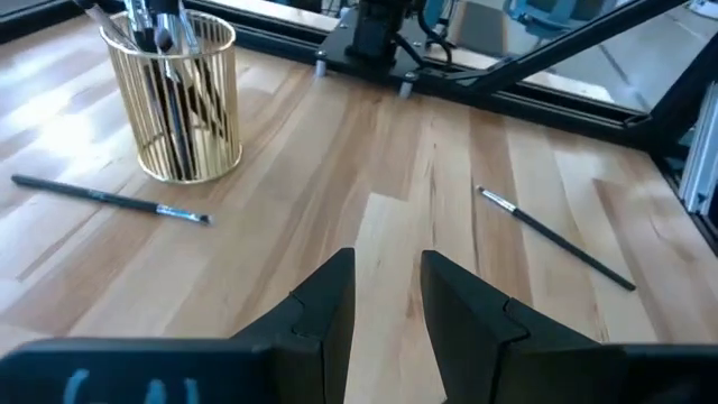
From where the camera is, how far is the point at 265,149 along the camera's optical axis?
1.075ft

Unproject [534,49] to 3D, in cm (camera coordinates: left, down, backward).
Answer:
(-19.3, -17.3, -40.3)

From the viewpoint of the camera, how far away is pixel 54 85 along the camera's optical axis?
34.2cm

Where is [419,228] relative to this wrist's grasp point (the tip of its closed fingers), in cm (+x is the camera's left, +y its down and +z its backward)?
(-3.6, 0.0, -18.1)

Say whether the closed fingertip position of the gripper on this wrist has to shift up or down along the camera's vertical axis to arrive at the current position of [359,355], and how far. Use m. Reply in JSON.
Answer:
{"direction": "down", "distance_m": 0.068}

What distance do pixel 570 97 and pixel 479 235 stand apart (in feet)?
0.982

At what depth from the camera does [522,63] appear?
16.09 inches

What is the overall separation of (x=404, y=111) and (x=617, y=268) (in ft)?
0.845

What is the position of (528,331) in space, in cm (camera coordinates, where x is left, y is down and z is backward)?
(-2.9, 2.2, -6.2)

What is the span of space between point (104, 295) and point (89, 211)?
7.3 cm

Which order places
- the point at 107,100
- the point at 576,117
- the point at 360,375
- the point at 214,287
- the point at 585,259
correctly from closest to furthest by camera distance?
1. the point at 360,375
2. the point at 214,287
3. the point at 585,259
4. the point at 107,100
5. the point at 576,117

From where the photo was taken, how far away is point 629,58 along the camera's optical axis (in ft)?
9.792

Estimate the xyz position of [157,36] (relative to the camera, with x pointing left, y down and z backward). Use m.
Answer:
(0.135, -0.112, -0.239)

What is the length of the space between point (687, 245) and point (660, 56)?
3823 mm

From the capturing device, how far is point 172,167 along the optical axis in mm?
274

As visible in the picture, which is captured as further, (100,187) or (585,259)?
(585,259)

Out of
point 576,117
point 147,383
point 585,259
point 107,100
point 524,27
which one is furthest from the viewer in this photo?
point 524,27

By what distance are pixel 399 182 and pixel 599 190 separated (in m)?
0.217

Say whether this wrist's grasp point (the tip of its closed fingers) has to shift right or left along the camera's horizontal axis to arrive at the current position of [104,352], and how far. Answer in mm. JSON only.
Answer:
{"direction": "left", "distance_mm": 34}

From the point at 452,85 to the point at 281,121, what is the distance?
21.7cm

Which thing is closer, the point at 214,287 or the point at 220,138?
the point at 214,287

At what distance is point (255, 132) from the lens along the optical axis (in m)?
0.343

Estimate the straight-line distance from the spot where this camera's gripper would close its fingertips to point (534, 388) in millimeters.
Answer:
60

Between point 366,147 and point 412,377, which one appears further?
point 366,147

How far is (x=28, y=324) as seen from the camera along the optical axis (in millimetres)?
191

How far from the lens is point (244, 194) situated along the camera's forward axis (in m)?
0.284

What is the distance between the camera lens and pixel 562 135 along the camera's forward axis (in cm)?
44.3
